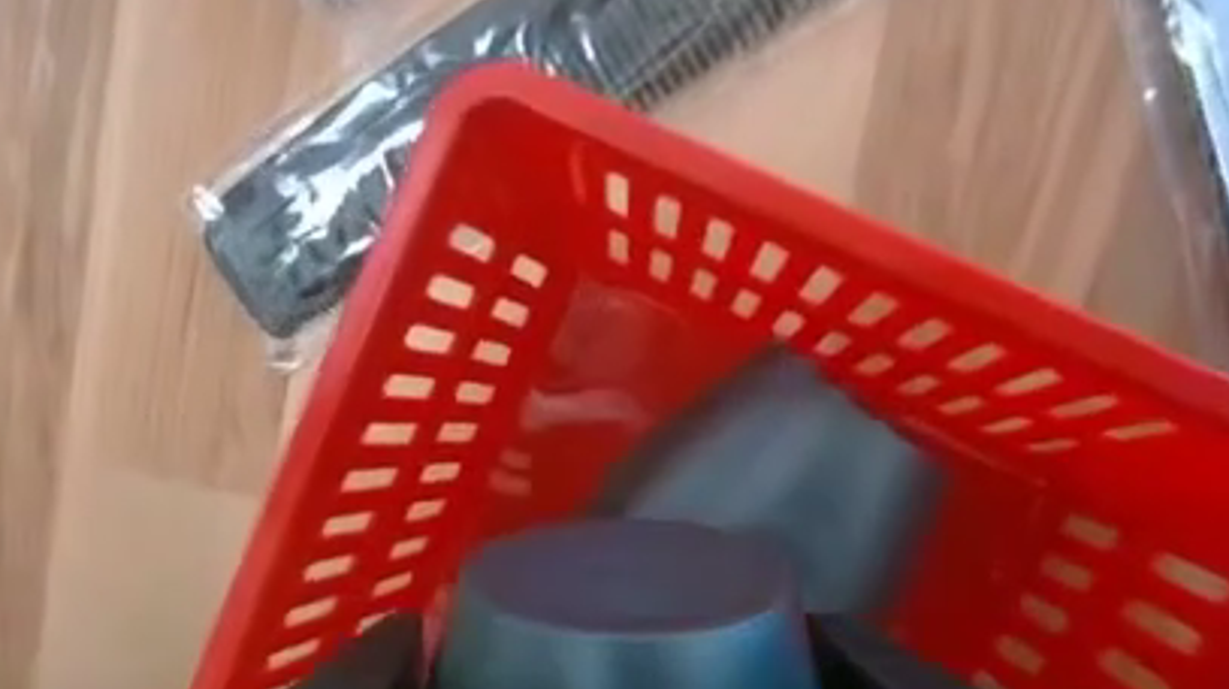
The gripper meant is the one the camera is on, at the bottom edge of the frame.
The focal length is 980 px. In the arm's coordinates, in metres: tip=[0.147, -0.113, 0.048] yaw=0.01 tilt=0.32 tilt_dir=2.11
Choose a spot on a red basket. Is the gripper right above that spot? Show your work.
Red basket: pixel (1136, 542)
Where the gripper would land: (628, 660)
Error right in the image ≈ 0.067 m
Error up in the image ≈ 0.009 m
Image right, in the arm's axes = (cos(yaw), sin(yaw)) = (cos(0.01), sin(0.01)) = (1.000, 0.010)
Image up, in the arm's axes = (-sin(yaw), cos(yaw)) = (-0.010, 1.000)
Move = error right × image right + error up × image up = 0.067 × (1.000, 0.010) + 0.009 × (-0.010, 1.000) = (0.067, 0.010) m
Target = tip + move = (0.147, -0.113) + (0.067, 0.010) = (0.214, -0.103) m
Distance to move = √(0.067² + 0.010²) = 0.068 m
Lined up (within 0.02 m)? 0.068 ≥ 0.02, so no
